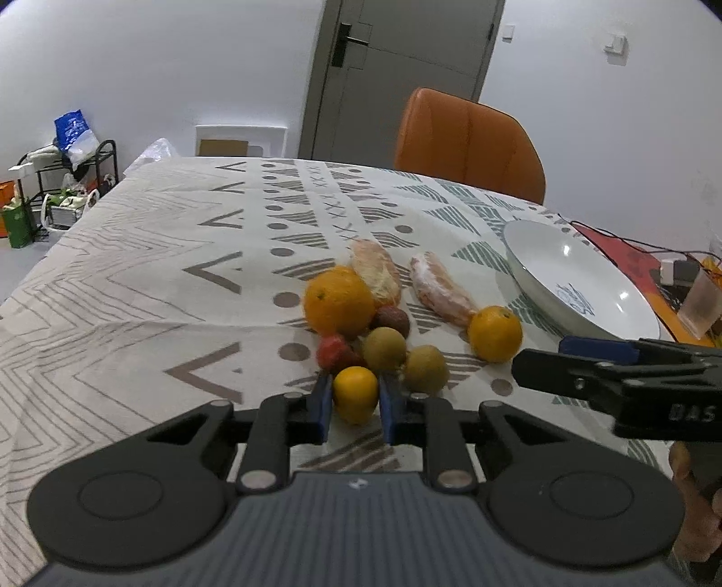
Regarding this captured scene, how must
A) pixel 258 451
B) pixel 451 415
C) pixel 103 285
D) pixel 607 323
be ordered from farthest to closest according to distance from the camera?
1. pixel 607 323
2. pixel 103 285
3. pixel 451 415
4. pixel 258 451

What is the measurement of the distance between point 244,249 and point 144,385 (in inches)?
5.33

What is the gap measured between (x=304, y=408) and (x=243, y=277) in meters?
0.14

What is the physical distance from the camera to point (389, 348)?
0.18 metres

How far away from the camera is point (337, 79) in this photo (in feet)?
4.39

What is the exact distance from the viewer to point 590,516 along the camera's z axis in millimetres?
40

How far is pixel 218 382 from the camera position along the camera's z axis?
0.16m

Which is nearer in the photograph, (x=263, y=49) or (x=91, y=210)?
(x=91, y=210)

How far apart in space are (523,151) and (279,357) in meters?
0.88

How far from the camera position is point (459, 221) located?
38.3cm

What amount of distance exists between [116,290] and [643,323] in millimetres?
474

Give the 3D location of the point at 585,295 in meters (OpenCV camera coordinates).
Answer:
(0.257, -0.007, 0.317)

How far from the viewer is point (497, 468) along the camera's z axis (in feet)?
0.24

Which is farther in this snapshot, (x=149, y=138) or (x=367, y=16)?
(x=149, y=138)

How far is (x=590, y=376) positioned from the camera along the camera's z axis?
0.11 meters

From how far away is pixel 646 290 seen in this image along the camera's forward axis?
423 mm

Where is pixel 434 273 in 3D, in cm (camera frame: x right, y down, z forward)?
(5.8, -2.1, 25.0)

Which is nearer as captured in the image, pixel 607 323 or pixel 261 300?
pixel 261 300

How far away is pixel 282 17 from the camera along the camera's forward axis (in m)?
1.08

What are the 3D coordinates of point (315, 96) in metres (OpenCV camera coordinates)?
(-0.202, -0.972, 1.375)

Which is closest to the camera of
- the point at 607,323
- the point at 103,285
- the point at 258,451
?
the point at 258,451

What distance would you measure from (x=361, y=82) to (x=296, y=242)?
4.880 feet

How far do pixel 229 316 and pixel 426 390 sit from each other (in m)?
0.12
